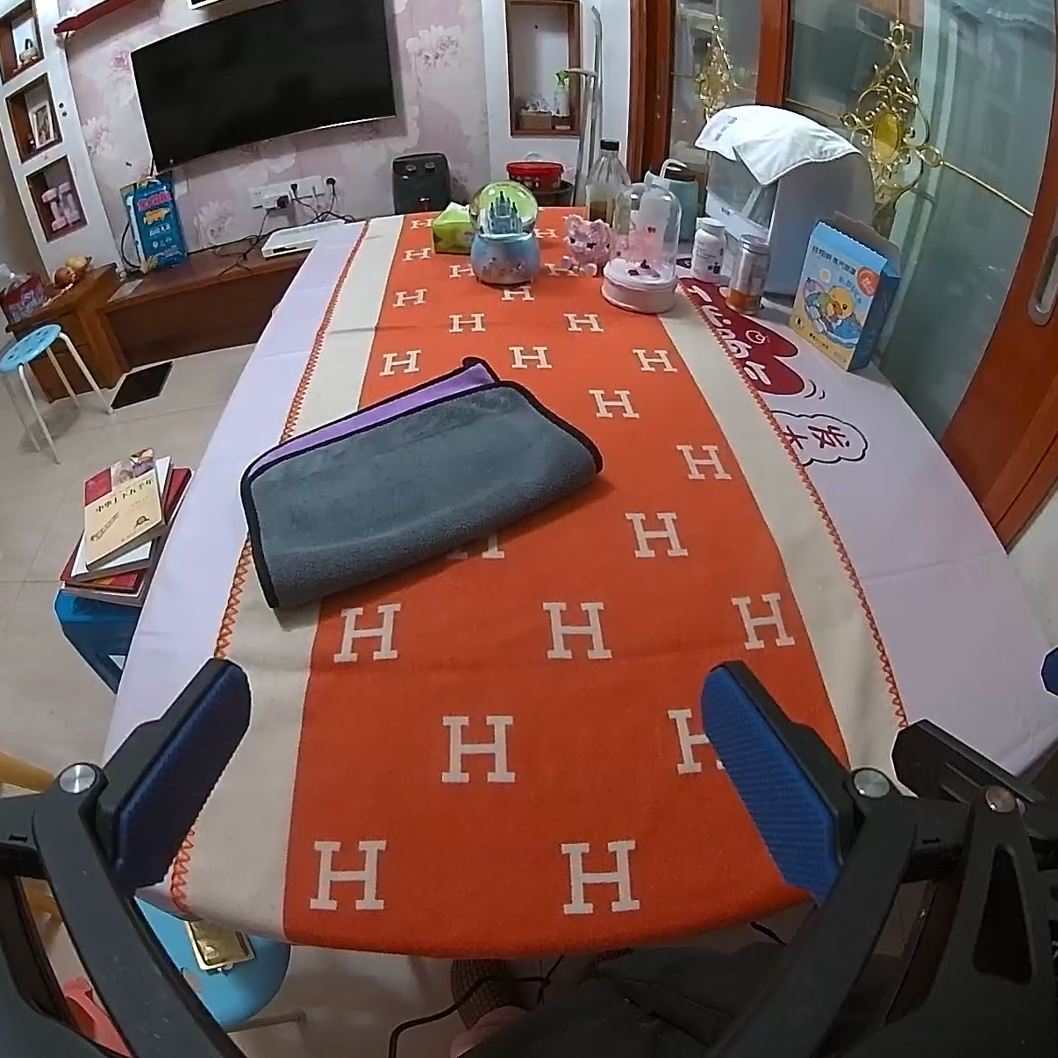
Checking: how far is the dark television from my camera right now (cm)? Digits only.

150.0

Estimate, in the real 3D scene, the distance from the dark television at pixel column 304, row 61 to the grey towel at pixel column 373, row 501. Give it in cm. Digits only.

212.9

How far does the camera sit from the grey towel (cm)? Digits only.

45.3

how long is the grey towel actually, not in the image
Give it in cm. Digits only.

29.3

